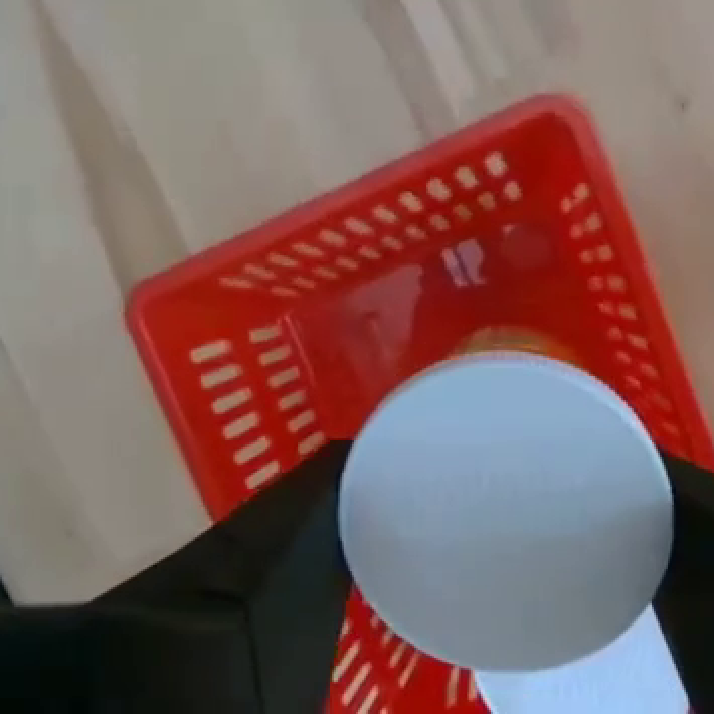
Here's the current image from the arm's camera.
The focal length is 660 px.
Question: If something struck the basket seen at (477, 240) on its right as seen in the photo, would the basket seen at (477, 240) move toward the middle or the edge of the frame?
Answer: The middle

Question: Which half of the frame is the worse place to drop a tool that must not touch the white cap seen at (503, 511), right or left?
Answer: Right

